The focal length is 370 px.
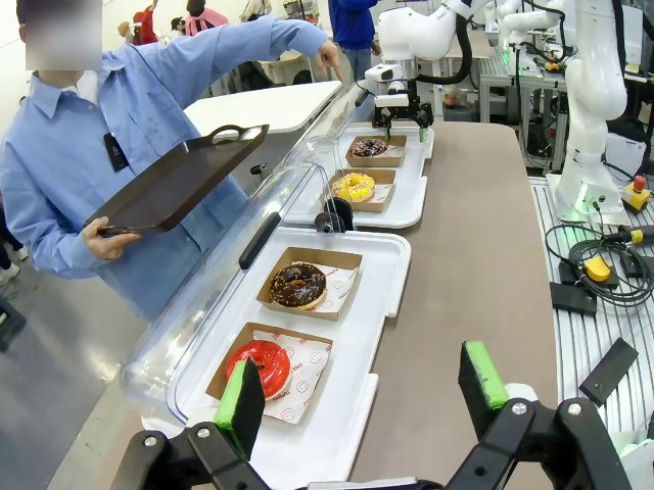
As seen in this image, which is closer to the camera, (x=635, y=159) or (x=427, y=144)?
(x=427, y=144)

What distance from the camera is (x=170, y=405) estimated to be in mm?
301

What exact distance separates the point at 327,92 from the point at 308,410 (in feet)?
4.448

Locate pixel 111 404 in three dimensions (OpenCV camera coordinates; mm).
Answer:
(-1026, 739, 1461)

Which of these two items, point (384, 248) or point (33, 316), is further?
point (33, 316)

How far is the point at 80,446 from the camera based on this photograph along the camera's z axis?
4.218 feet

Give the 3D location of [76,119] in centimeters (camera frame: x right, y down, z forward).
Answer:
(-46.3, -24.2, 54.7)

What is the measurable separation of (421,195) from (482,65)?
6.631 ft

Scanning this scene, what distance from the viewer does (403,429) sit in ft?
1.358

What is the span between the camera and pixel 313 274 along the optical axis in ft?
1.981

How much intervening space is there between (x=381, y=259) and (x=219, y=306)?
0.335 meters

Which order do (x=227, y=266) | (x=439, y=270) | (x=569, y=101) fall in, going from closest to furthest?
(x=227, y=266), (x=439, y=270), (x=569, y=101)

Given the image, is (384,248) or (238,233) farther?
(384,248)

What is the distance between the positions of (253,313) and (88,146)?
43.9 cm

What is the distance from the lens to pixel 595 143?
0.723 metres

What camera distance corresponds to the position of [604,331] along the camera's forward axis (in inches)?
23.02

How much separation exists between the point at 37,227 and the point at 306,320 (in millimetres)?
526

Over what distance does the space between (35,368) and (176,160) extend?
2.077 meters

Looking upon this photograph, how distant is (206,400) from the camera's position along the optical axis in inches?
18.49

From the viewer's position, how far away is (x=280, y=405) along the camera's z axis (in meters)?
0.458

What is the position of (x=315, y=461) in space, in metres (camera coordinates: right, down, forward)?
(-0.013, 0.254, 0.395)

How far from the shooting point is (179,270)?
2.406 ft

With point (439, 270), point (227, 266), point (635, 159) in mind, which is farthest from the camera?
point (635, 159)
